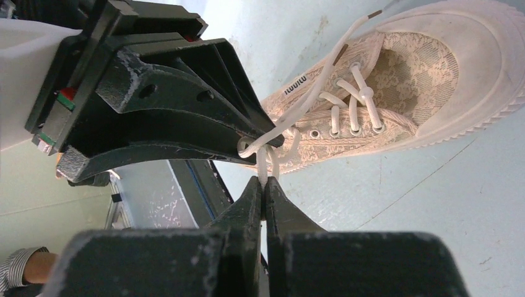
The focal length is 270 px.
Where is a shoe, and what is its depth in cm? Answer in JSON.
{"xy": [425, 81], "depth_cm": 17.1}
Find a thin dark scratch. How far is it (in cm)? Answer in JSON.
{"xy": [456, 154], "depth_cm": 19.6}
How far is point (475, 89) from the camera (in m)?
0.145
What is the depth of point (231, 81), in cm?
16.4
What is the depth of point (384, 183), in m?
0.238
